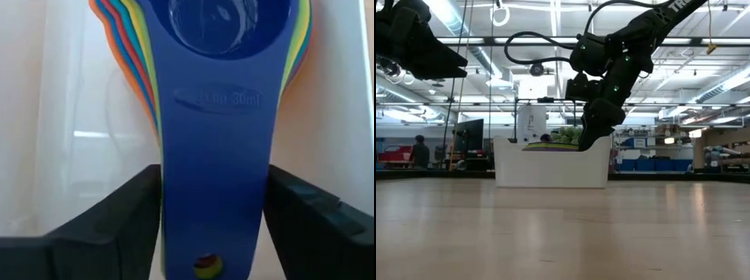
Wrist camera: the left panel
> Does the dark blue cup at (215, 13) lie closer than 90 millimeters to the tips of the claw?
Yes
